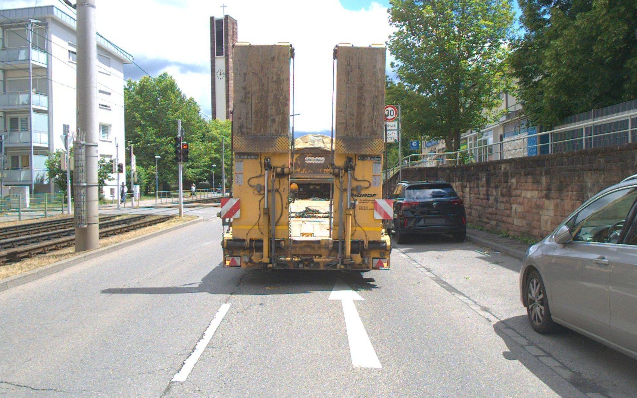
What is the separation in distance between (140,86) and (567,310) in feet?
210

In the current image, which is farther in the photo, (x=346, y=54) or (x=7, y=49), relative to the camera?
(x=7, y=49)

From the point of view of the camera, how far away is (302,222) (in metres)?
10.5

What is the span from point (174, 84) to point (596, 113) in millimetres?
55706

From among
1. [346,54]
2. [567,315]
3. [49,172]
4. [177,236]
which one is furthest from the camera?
[49,172]

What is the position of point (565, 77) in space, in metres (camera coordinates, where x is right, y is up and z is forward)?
(6.52, 3.07, 15.81)

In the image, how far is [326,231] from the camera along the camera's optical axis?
9.57 m

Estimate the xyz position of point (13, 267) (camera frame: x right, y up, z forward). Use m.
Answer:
(-6.10, -1.31, 12.10)

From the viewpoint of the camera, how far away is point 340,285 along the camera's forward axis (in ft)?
30.4

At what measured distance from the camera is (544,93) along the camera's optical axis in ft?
64.4

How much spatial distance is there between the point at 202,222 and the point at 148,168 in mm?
42245

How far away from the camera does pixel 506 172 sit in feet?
49.3

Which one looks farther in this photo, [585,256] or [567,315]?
[567,315]

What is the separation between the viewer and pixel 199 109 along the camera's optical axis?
69854mm

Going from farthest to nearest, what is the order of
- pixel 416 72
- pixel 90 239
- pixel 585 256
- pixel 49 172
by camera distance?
pixel 49 172 > pixel 416 72 > pixel 90 239 > pixel 585 256

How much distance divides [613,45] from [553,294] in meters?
11.4

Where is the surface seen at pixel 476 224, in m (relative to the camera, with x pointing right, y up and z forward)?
(4.69, -0.72, 17.89)

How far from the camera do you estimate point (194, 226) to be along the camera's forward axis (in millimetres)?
21296

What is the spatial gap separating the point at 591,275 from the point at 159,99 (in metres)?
64.2

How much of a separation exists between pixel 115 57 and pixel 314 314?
5151 cm

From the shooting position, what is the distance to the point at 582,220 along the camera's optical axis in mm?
5670

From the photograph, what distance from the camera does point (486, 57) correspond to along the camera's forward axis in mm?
27776
